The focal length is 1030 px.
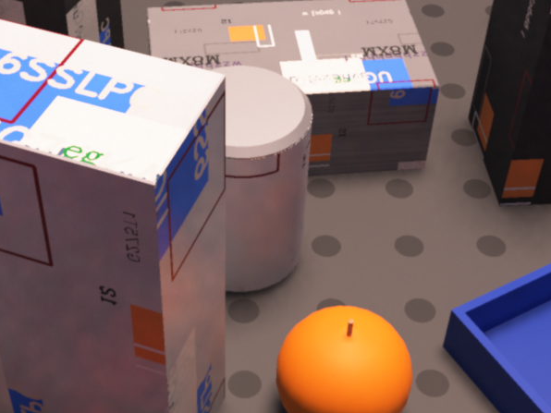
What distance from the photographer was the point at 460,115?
0.707 meters

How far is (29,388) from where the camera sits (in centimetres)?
46.5

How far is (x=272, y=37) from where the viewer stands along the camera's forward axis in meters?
0.647

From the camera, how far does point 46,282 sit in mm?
404

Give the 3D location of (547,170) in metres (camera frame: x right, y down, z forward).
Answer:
(0.165, -0.022, 0.625)

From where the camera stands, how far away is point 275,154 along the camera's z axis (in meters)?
0.515

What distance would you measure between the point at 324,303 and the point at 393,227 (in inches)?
2.97

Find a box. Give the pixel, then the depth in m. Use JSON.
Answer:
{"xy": [41, 227], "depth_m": 0.382}

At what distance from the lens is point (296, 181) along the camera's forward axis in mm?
542

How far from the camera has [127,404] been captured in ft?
1.461

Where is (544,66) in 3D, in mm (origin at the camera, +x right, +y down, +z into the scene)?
(148, -77, 568)

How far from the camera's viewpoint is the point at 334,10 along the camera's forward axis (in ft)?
2.201
